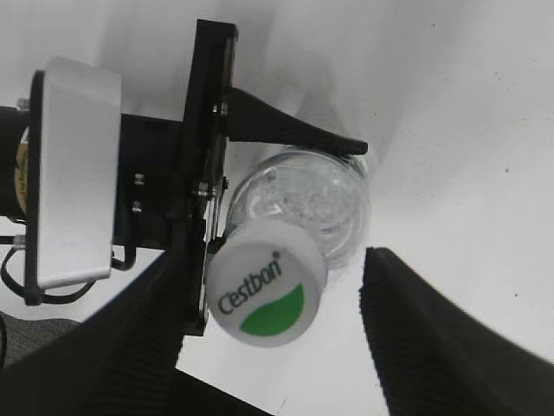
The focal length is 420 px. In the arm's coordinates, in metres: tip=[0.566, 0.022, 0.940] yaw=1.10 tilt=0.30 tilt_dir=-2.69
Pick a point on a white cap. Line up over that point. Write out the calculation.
White cap: at (266, 276)
Spot straight below the gripper: (275, 280)
Error right in the image ≈ 0.000 m
Error up in the image ≈ 0.005 m
Image right, in the arm's axes = (cos(yaw), sin(yaw)) = (cos(1.10), sin(1.10)) = (0.454, 0.891)
Image up, in the arm's axes = (-sin(yaw), cos(yaw)) = (-0.891, 0.454)
Move = error right * image right + error up * image up = 0.000 * (0.454, 0.891) + 0.005 * (-0.891, 0.454) = (-0.004, 0.002) m
Goal = tip + move = (0.566, 0.022) + (-0.004, 0.002) = (0.562, 0.024) m
Length of the move = sqrt((-0.004)^2 + 0.002^2) = 0.004 m
Lined up already (within 0.02 m)? 0.004 < 0.02, so yes
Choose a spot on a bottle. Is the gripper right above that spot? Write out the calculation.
Bottle: at (299, 212)
Spot straight below the gripper: (275, 280)
Error right in the image ≈ -0.001 m
Error up in the image ≈ 0.005 m
Image right, in the arm's axes = (cos(yaw), sin(yaw)) = (cos(1.10), sin(1.10)) = (0.454, 0.891)
Image up, in the arm's axes = (-sin(yaw), cos(yaw)) = (-0.891, 0.454)
Move = error right * image right + error up * image up = -0.001 * (0.454, 0.891) + 0.005 * (-0.891, 0.454) = (-0.005, 0.001) m
Goal = tip + move = (0.566, 0.022) + (-0.005, 0.001) = (0.561, 0.023) m
Length of the move = sqrt((-0.005)^2 + 0.001^2) = 0.005 m
Lined up (within 0.02 m)? 0.005 < 0.02, so yes
